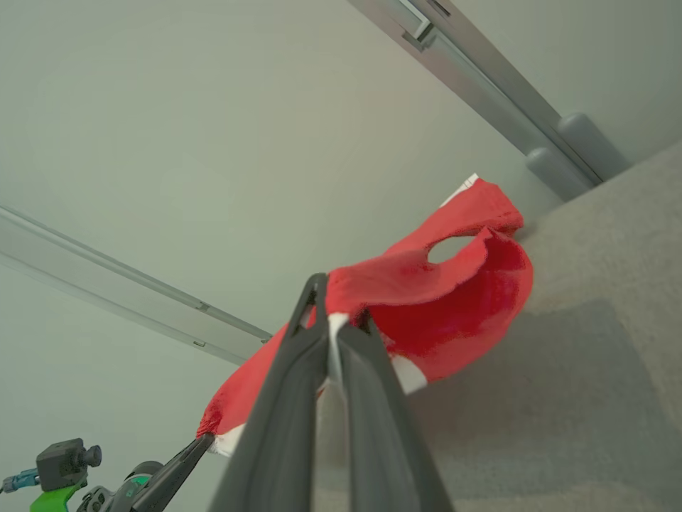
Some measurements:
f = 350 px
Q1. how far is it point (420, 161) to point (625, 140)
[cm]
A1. 25.8

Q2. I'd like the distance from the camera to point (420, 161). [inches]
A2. 21.5

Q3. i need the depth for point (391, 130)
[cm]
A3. 52.3

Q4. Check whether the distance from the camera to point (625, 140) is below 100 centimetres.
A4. yes

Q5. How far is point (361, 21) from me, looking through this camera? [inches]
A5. 17.1

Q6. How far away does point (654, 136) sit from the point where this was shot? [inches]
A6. 17.5

